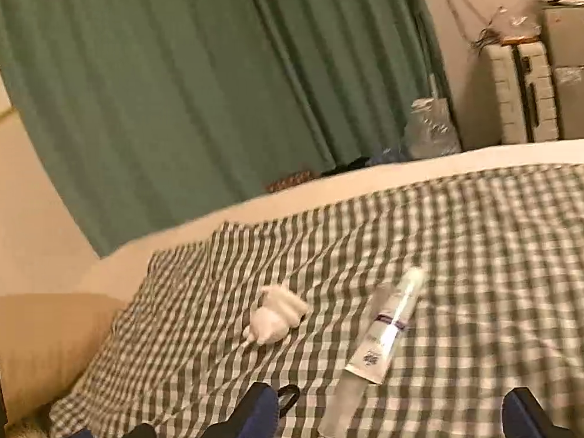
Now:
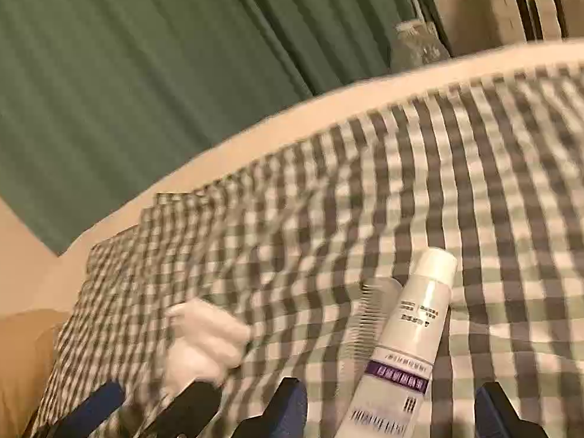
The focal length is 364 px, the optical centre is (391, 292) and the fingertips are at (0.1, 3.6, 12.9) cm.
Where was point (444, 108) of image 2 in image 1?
[433, 193]
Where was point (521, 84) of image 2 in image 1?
[481, 180]
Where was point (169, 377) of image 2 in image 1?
[250, 330]
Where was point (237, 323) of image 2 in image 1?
[301, 301]
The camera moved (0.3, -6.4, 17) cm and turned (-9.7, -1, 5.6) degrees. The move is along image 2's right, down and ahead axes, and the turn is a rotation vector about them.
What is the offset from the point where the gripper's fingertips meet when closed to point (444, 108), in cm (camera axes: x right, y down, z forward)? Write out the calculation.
In image 1: (433, 193)
Lens distortion: too large to triangulate
Depth ≈ 25.6 cm
Right of the camera ≈ 4.2 cm
Down from the camera ≈ -14.4 cm
From the fingertips = (right, down, depth) − fingertips = (4.2, -14.4, 25.6) − (0.1, 3.6, 12.9) = (4.1, -18.0, 12.7) cm
Is that point where the fingertips would close? no
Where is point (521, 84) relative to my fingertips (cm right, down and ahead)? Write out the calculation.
In image 1: (481, 180)
Lens distortion: too large to triangulate
Depth ≈ 23.8 cm
Right of the camera ≈ 10.3 cm
Down from the camera ≈ -16.4 cm
From the fingertips = (right, down, depth) − fingertips = (10.3, -16.4, 23.8) − (0.1, 3.6, 12.9) = (10.2, -20.0, 10.9) cm
Is that point where the fingertips would close? no
